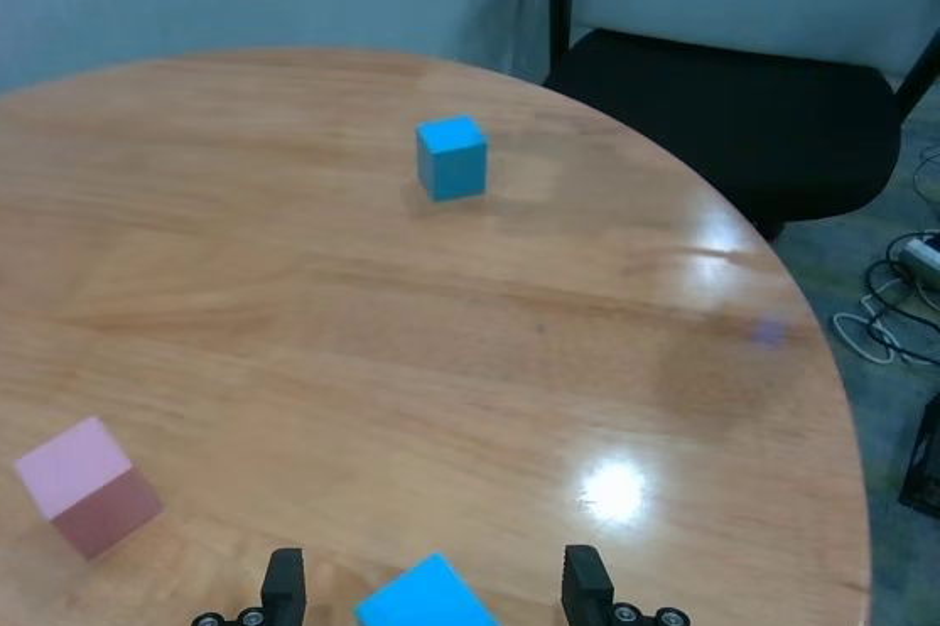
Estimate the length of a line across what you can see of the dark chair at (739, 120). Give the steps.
Physical size ~ 53.0 cm
Opposite edges: (544, 80), (899, 154)
Size in pixels = sqrt((899 - 544)**2 + (154 - 80)**2) = 363 px
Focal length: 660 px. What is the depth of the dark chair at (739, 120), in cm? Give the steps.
Distance = focal length * physical size / size in pixels = 660 * 53.0 / 363 = 96.4 cm
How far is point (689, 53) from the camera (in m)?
1.151
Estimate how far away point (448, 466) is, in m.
0.248
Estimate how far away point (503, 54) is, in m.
1.269
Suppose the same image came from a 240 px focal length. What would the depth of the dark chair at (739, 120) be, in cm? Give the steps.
Distance = focal length * physical size / size in pixels = 240 * 53.0 / 363 = 35.0 cm
